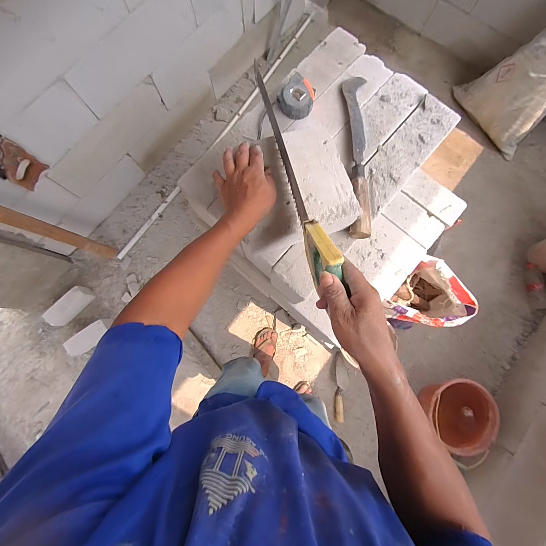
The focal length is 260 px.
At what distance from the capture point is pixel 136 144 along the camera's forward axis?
126.2 centimetres

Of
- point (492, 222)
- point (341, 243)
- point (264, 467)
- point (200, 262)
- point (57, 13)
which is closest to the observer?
point (264, 467)

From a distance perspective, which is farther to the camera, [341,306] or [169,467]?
[341,306]

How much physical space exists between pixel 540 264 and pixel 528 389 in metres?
0.621

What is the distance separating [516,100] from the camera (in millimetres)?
1262

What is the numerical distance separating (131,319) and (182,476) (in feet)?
0.543

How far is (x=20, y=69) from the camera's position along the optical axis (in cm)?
75.0

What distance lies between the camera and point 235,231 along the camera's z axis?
0.397m

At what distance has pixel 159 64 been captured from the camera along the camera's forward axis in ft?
3.546

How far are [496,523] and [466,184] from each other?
1510 mm

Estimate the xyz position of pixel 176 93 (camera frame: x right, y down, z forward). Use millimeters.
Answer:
(-467, -865, 1246)

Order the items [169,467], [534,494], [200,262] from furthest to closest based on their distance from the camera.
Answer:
[534,494] > [200,262] > [169,467]

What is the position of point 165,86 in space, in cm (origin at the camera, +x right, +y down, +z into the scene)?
(-49.1, -84.8, 117.7)

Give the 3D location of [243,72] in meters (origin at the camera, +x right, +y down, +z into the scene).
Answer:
(-0.171, -1.172, 1.507)

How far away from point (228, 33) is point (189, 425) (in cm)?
164.3

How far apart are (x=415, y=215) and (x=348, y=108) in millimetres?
384

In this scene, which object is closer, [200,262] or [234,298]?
[200,262]

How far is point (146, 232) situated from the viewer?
1401 millimetres

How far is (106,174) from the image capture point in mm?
1222

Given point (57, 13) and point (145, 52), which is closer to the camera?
point (57, 13)

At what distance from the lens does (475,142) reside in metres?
1.472

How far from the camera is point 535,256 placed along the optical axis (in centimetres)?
132.2

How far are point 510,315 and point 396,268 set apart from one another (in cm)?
103.9
